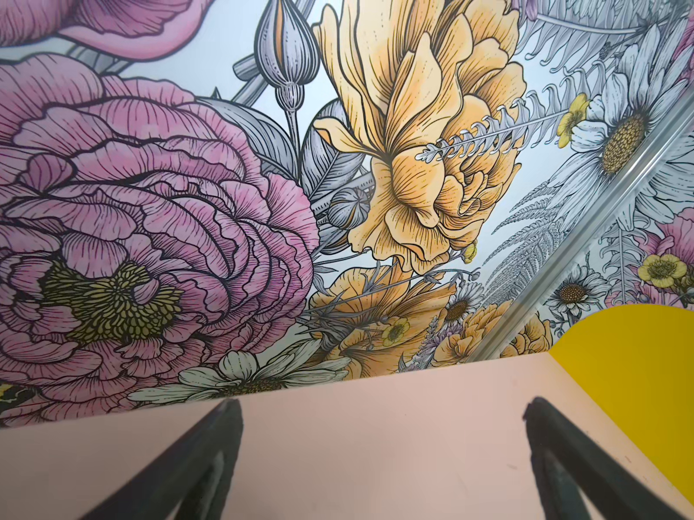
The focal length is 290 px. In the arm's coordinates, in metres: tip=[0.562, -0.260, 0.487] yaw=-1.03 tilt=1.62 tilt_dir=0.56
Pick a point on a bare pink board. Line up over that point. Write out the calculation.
Bare pink board: at (385, 450)
Where the gripper would land: below the picture
Gap right in the picture ≈ 0.034 m
Gap up in the picture ≈ 0.037 m
Picture right, in the arm's axes = (cos(yaw), sin(yaw)) = (cos(-1.03), sin(-1.03)) = (0.515, -0.857)
Picture up, in the arm's axes = (-sin(yaw), cos(yaw)) = (0.857, 0.515)
Move = gap right × picture right + gap up × picture up = 0.034 × (0.515, -0.857) + 0.037 × (0.857, 0.515) = (0.049, -0.010) m
Goal = tip + move = (0.562, -0.260) + (0.049, -0.010) = (0.611, -0.270) m
Length of the move = √(0.049² + (-0.010)²) = 0.050 m
Lined up before moving (within 0.02 m)? 0.050 ≥ 0.02, so no
